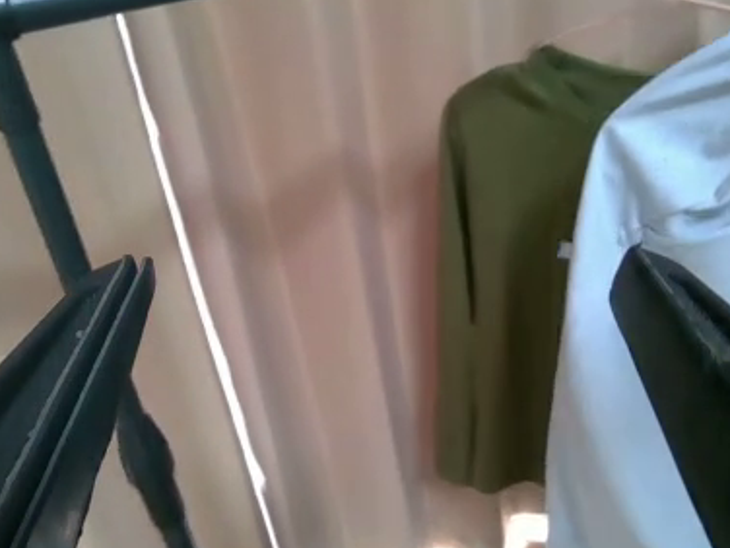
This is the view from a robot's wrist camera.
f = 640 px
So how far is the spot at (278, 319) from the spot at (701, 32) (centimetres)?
~69.3 centimeters
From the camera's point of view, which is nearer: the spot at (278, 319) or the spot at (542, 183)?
the spot at (542, 183)
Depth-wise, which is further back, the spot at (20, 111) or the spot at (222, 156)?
the spot at (222, 156)
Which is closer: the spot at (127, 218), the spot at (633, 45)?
the spot at (127, 218)
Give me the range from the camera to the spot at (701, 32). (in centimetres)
~88.1 centimeters
